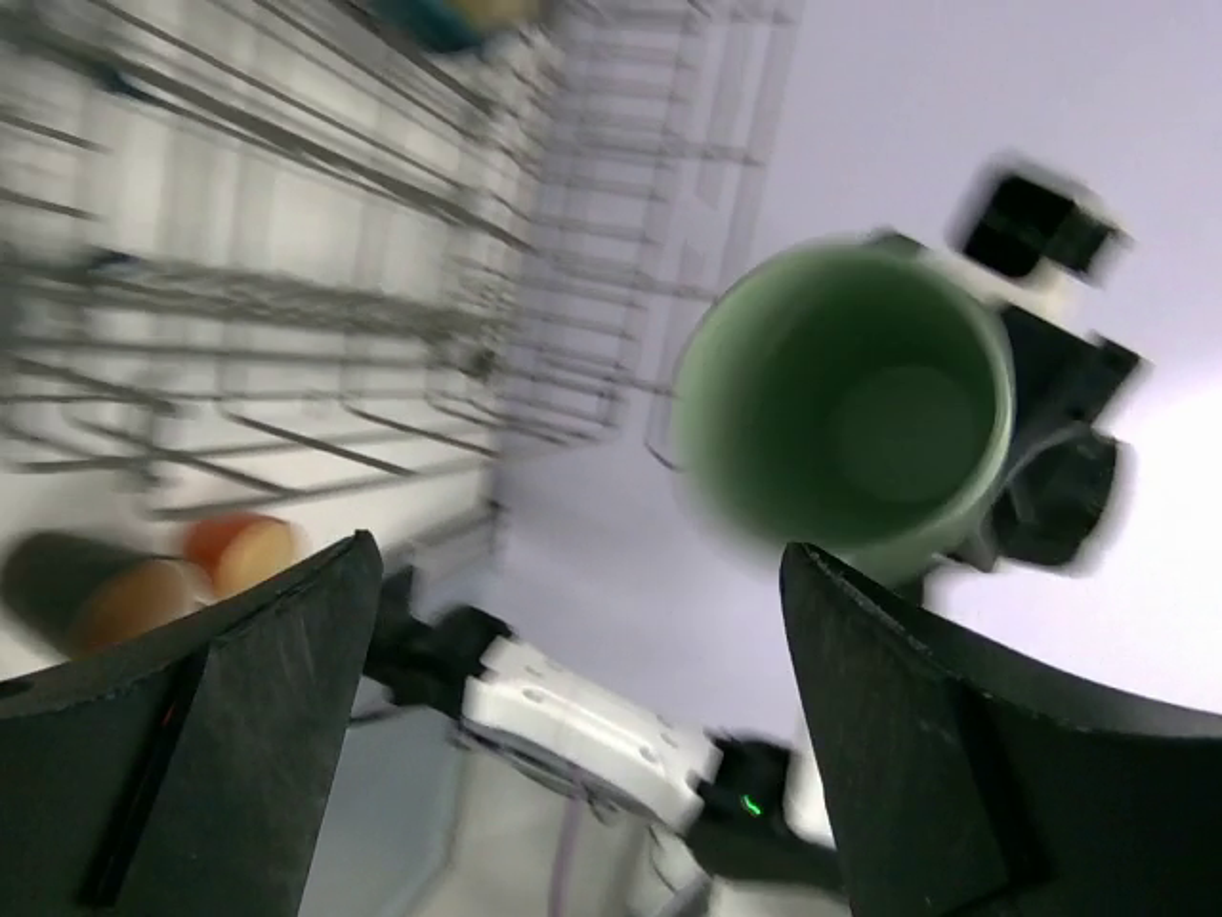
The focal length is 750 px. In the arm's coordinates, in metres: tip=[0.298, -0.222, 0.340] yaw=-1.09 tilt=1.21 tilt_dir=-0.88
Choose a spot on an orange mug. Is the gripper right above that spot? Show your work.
Orange mug: at (239, 549)
Spot straight below the gripper: left of the image
Error right in the image ≈ 0.115 m
Error up in the image ≈ -0.216 m
Image right, in the arm's axes = (cos(yaw), sin(yaw)) = (cos(-1.09), sin(-1.09)) = (0.462, -0.887)
Image up, in the arm's axes = (-sin(yaw), cos(yaw)) = (0.887, 0.462)
Move = error right × image right + error up × image up = 0.115 × (0.462, -0.887) + (-0.216) × (0.887, 0.462) = (-0.138, -0.202) m
Target = tip + move = (0.298, -0.222) + (-0.138, -0.202) = (0.160, -0.424) m
Distance to move = √((-0.138)² + (-0.202)²) = 0.245 m
Lined up (within 0.02 m)? 0.245 ≥ 0.02, so no
